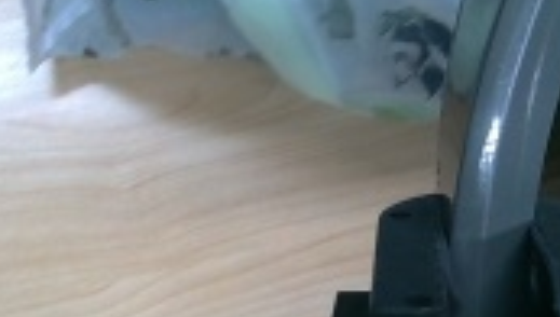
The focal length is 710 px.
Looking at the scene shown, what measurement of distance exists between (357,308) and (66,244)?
0.334 meters

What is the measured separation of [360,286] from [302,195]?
6.2 cm

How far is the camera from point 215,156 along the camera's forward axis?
1.344 ft

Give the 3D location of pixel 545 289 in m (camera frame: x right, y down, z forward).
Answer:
(0.032, 0.016, 0.081)

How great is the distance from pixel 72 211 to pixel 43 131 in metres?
0.046

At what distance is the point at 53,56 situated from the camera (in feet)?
1.272

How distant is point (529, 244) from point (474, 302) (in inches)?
0.42

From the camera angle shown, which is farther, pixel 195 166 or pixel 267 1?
pixel 195 166

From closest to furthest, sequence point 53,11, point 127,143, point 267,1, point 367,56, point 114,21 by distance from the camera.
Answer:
1. point 267,1
2. point 367,56
3. point 114,21
4. point 53,11
5. point 127,143

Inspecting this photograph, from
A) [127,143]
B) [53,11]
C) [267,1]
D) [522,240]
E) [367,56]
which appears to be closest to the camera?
[522,240]

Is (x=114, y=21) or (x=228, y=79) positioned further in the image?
(x=228, y=79)

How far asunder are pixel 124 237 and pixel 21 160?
0.067m

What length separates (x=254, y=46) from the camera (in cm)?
32.8

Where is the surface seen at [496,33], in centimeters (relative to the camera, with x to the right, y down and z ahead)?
(2.7, -1.6, 8.7)

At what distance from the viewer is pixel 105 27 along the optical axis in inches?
14.18

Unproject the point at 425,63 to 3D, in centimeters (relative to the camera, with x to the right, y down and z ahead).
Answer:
(6.9, -4.5, 33.1)

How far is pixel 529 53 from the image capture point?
0.086 metres

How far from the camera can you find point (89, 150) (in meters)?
0.406

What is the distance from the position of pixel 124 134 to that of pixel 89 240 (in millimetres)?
61

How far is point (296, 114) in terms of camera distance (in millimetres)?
416

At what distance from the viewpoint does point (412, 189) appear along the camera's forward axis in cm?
41.3

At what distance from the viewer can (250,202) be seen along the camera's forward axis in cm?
40.7

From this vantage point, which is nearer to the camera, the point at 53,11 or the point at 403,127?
the point at 53,11
